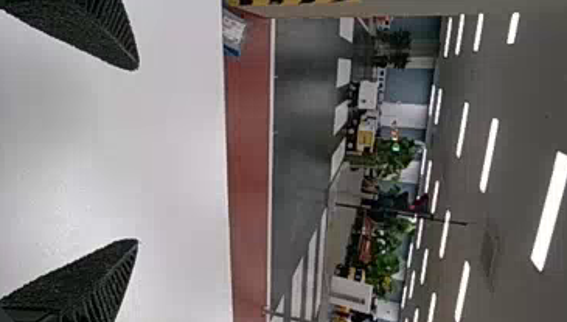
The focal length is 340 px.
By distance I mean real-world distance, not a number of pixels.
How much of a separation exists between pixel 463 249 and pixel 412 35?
24.496 ft

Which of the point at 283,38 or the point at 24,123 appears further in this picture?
the point at 283,38

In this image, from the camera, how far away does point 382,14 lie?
2.32 metres

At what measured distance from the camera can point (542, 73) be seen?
411.7 cm

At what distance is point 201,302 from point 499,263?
5.60m

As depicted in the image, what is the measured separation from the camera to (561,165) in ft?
10.99

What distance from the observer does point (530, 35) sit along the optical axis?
15.249ft

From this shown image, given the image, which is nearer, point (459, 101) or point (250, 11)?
point (250, 11)

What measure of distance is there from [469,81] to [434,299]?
5.34 metres

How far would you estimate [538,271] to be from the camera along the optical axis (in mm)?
3716

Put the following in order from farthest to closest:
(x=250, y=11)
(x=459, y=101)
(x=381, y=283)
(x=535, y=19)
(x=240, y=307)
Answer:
(x=381, y=283) → (x=459, y=101) → (x=535, y=19) → (x=240, y=307) → (x=250, y=11)

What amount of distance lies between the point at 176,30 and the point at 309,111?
4114mm

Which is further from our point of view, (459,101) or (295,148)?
(459,101)

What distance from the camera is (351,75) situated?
800.3 centimetres

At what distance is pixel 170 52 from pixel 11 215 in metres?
0.19

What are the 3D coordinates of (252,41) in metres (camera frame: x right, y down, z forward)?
(-0.230, -0.883, 2.454)

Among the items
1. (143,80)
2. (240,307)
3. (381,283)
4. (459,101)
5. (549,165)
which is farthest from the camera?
(381,283)

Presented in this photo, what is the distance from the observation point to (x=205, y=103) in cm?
39.3

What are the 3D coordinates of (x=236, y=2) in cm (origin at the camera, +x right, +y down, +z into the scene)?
(-28.2, -95.9, 199.8)

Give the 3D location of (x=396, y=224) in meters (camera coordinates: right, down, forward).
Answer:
(3.572, 2.007, 10.776)

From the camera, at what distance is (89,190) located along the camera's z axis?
0.25 metres

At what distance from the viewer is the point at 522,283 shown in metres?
4.08

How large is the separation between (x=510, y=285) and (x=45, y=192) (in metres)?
5.41
